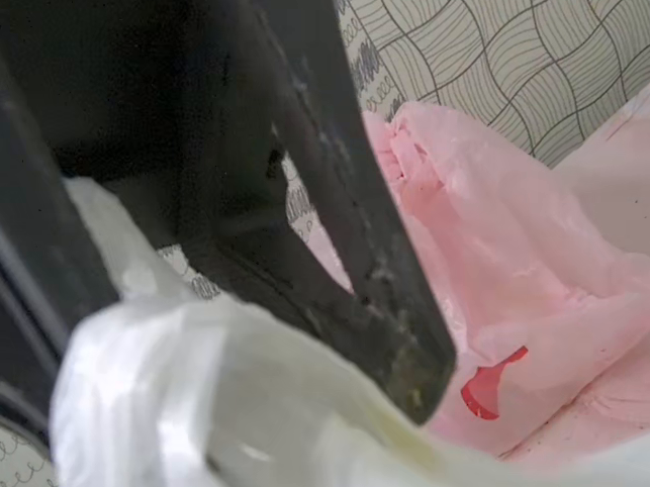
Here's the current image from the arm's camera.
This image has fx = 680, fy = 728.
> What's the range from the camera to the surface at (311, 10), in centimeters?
It's about 11.1 cm away.
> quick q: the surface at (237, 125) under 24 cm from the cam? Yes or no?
Yes.
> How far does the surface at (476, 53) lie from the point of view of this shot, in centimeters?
Its depth is about 64.8 cm.
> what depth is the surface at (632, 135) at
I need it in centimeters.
59.1 cm.
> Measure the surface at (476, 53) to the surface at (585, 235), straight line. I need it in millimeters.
About 330 mm, straight-line.
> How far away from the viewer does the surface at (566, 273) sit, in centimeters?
About 35.8 cm from the camera.
